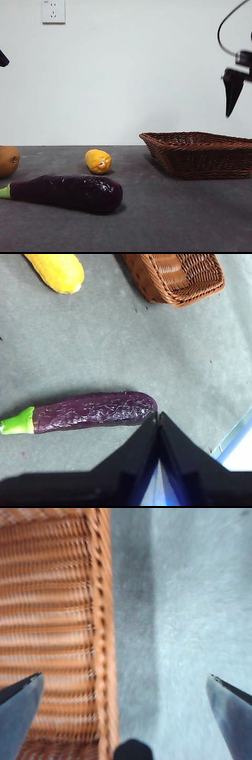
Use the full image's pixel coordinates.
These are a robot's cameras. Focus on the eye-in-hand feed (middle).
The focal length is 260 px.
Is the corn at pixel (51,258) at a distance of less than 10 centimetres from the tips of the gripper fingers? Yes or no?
No.
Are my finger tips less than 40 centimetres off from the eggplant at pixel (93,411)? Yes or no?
Yes.
